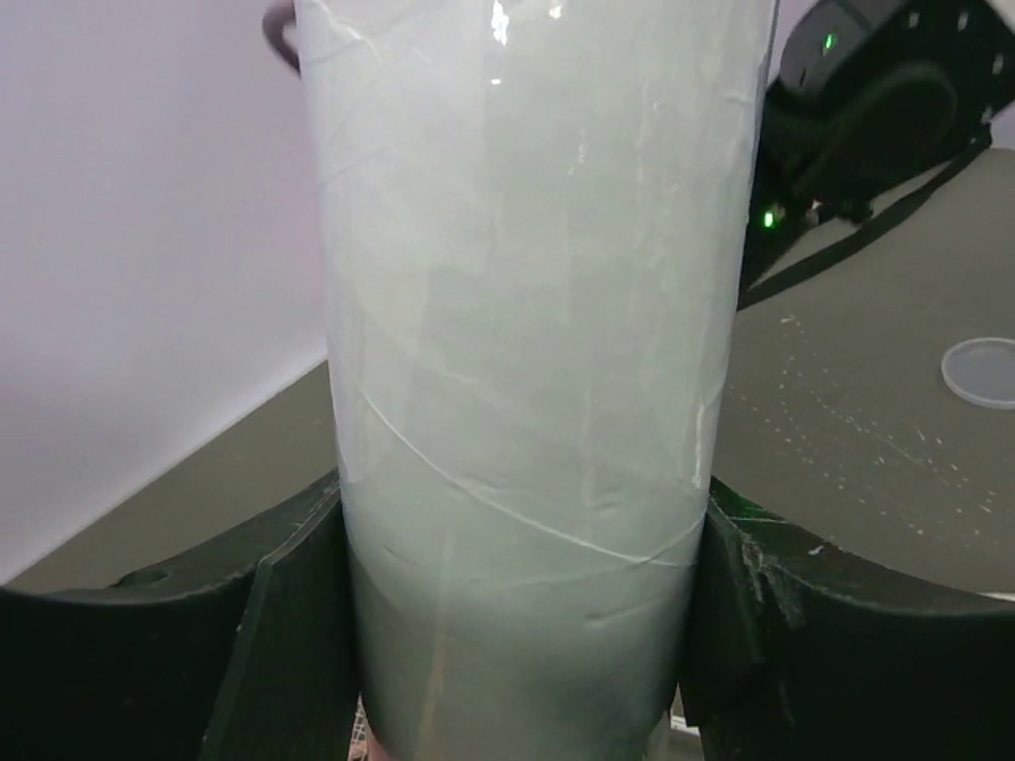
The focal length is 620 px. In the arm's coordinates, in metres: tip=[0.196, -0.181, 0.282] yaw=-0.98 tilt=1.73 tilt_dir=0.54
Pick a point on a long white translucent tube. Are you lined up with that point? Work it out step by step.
Long white translucent tube: pixel (536, 162)
Going straight down, the gripper lands: below the image
Gap right in the image ~ 0.029 m
Gap up in the image ~ -0.039 m, after correcting for the viewing angle (in raw pixels, the point is above the landing spot)
Image right, in the arm's axes = (cos(yaw), sin(yaw)) = (cos(-0.98), sin(-0.98)) = (0.557, -0.830)
Image up, in the arm's axes = (-sin(yaw), cos(yaw)) = (0.830, 0.557)
Move = gap right * image right + gap up * image up = 0.029 * (0.557, -0.830) + (-0.039) * (0.830, 0.557) = (-0.016, -0.046) m
New position = tip + move = (0.196, -0.181) + (-0.016, -0.046) = (0.180, -0.227) m
Length of the move = sqrt((-0.016)**2 + (-0.046)**2) = 0.049 m
Lined up (within 0.02 m)? 0.049 >= 0.02, so no
